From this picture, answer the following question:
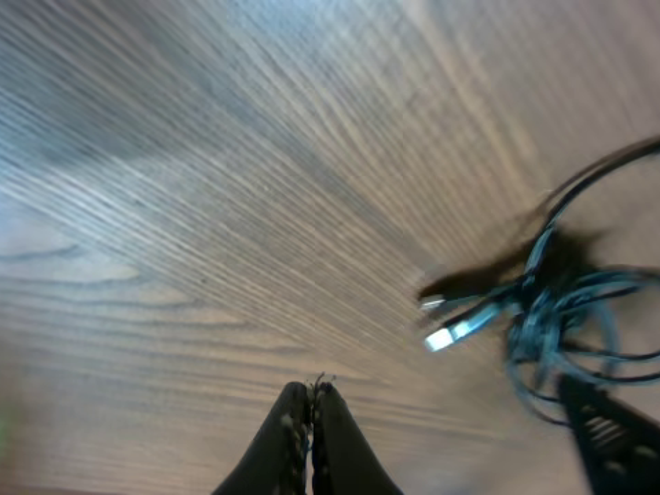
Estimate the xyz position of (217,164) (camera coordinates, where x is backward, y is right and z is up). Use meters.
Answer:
(-0.175, -0.044, 0.033)

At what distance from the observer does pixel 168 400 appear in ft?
0.85

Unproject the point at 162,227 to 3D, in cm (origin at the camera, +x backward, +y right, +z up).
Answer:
(-18.5, -7.0, 0.8)

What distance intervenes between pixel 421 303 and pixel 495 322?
7.5 centimetres

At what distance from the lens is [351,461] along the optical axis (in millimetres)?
62

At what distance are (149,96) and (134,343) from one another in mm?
128

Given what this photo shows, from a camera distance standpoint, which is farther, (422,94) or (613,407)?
(613,407)

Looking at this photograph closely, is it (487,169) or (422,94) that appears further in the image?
(487,169)

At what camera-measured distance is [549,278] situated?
0.968 ft

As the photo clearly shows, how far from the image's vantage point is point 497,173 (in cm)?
22.5

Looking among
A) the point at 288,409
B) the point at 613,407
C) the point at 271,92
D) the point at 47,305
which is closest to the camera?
the point at 288,409

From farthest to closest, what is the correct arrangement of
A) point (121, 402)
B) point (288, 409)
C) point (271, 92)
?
1. point (121, 402)
2. point (271, 92)
3. point (288, 409)

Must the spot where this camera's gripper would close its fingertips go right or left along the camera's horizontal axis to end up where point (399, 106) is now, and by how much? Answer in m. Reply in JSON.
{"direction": "right", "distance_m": 0.032}

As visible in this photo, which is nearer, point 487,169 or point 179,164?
point 179,164

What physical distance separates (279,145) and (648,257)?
0.963 ft

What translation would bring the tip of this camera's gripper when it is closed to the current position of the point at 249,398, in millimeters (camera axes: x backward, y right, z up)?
(-187, -47, -62)

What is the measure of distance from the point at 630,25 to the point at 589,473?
0.27 meters

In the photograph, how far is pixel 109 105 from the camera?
14.8 cm

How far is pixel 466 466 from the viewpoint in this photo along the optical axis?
0.50 meters

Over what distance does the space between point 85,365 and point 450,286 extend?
0.676 ft

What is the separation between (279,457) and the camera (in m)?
0.06

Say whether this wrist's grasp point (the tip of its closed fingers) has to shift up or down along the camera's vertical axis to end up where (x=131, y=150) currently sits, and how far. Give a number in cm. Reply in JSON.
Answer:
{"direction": "up", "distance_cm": 6.9}

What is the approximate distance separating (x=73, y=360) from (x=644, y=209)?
0.34m

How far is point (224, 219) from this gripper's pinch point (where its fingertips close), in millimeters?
115

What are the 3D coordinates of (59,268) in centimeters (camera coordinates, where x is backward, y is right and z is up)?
(-18.2, -11.3, -0.9)

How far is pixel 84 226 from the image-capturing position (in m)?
0.17

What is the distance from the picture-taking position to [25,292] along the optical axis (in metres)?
0.18
